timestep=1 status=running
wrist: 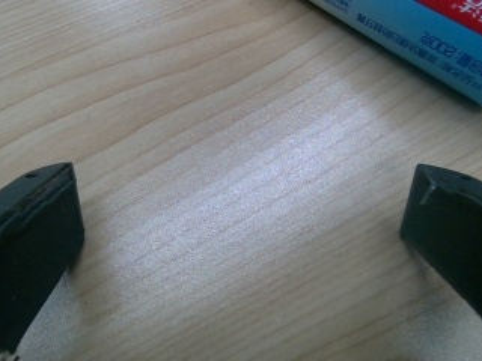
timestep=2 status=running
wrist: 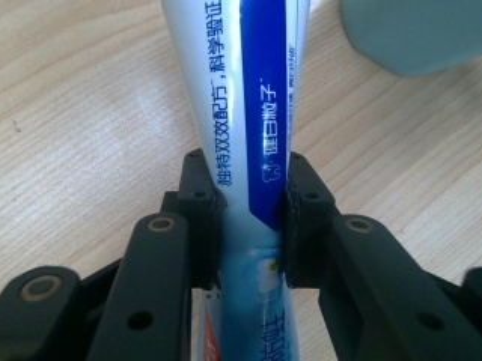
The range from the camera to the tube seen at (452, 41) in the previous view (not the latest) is 10.3 centimetres.
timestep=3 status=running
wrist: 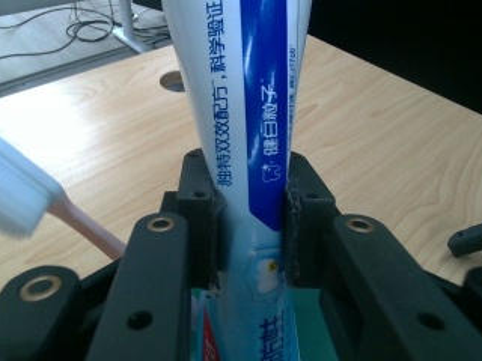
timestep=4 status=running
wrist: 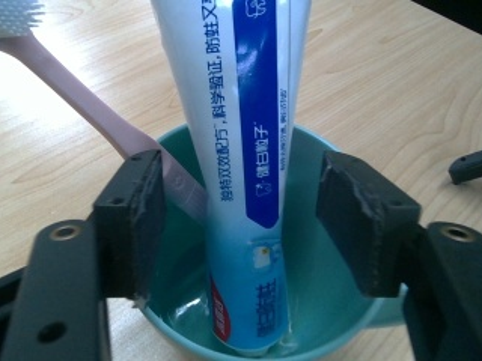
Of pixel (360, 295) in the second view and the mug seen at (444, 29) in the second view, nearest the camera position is pixel (360, 295) in the second view.
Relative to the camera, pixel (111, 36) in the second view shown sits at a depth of 15.7 centimetres.
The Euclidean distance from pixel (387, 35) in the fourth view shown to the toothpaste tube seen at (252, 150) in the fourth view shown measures 35.5 centimetres.
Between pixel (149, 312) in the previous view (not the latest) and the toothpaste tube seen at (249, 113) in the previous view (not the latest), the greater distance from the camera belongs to the toothpaste tube seen at (249, 113) in the previous view (not the latest).
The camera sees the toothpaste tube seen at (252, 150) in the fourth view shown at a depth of 8.9 centimetres.
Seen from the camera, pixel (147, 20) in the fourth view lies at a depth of 32.9 centimetres.
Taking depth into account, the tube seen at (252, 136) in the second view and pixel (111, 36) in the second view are 11.8 centimetres apart.
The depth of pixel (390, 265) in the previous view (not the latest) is 6.5 centimetres.
